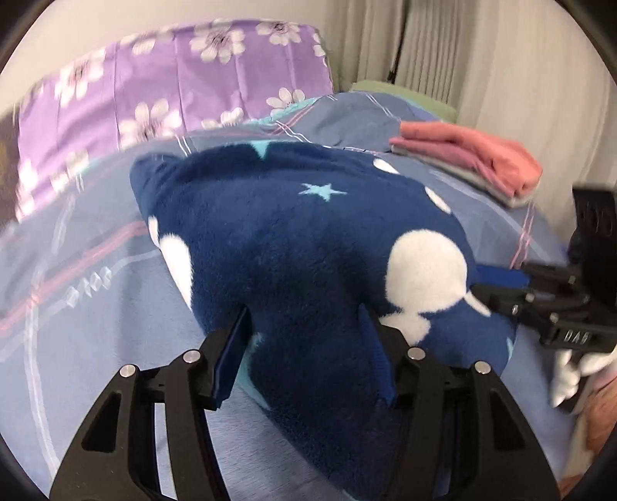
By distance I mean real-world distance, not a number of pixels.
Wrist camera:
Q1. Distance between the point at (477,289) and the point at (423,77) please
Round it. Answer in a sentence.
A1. Measured in 3D, the distance from the point at (477,289) to the point at (423,77) is 117 cm.

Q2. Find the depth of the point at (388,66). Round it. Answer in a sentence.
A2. From the viewpoint of this photo, the point at (388,66) is 92 cm away.

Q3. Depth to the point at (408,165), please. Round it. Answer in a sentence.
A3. The point at (408,165) has a depth from the camera of 35 cm.

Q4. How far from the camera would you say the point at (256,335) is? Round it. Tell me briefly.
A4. The point at (256,335) is at a depth of 11 cm.

